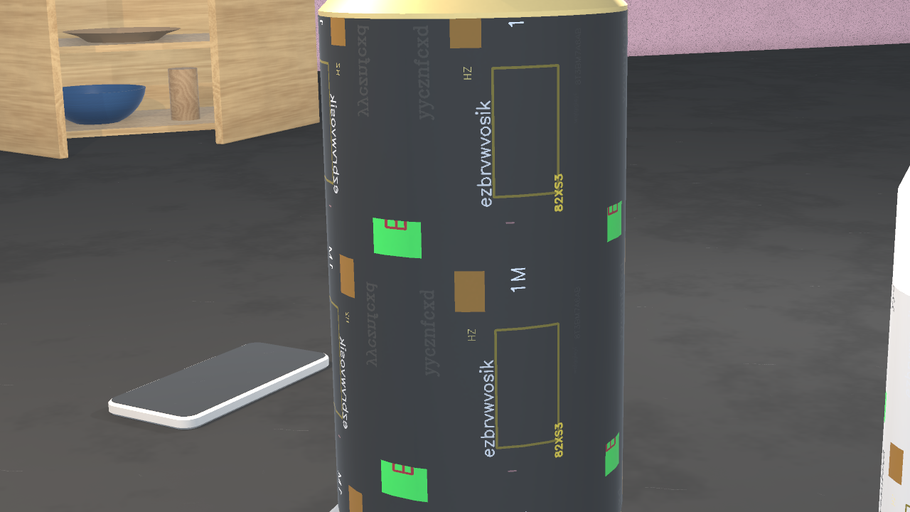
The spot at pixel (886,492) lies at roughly 50.1 centimetres from the camera.
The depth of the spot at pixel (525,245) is 25.7 centimetres.
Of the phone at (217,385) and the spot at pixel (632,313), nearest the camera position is the phone at (217,385).
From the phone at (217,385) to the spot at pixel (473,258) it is 60.4 centimetres.
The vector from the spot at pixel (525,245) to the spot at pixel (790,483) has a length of 47.3 centimetres.
